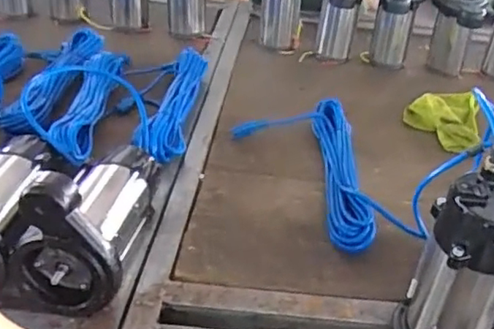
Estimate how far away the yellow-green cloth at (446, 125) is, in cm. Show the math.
Edge pixels: (402, 120), (477, 120)
Actual span ≈ 14.9 cm
Apparent span = 477 − 402 = 75 px
Focal length ≈ 580 px
Depth = focal length × actual span ÷ apparent span = 580 × 14.9 ÷ 75 = 115.2 cm
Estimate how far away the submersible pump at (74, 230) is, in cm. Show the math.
Edge pixels: (83, 166), (82, 317)
Actual span ≈ 18.5 cm
Apparent span = √((83 − 82)² + (317 − 166)²) = 151 px
Depth = focal length × actual span ÷ apparent span = 580 × 18.5 ÷ 151 = 71.1 cm
